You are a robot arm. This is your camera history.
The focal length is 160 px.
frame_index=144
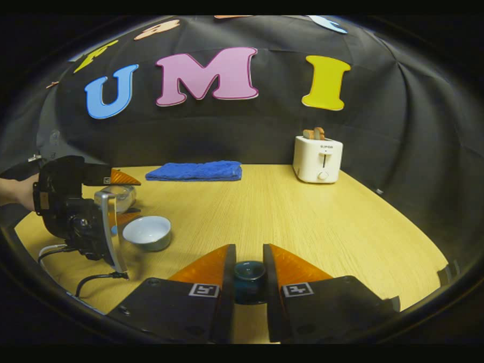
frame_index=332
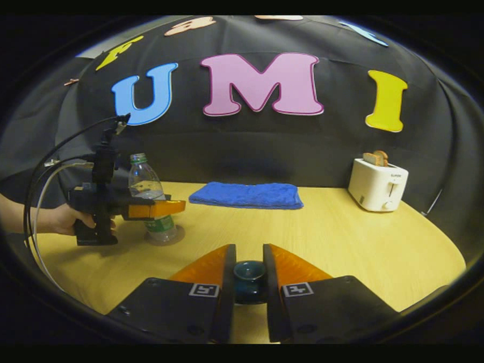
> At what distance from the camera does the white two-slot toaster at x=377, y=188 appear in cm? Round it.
32 centimetres
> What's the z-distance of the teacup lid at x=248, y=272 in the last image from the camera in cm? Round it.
10 centimetres
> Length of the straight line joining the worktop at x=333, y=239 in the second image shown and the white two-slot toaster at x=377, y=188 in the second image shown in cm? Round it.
22 centimetres
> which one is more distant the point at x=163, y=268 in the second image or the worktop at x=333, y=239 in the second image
The worktop at x=333, y=239 in the second image
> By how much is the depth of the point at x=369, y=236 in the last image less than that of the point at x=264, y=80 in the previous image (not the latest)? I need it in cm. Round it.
16 centimetres
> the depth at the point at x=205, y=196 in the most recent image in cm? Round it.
51 centimetres
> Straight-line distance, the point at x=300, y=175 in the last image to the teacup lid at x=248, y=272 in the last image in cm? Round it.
51 centimetres
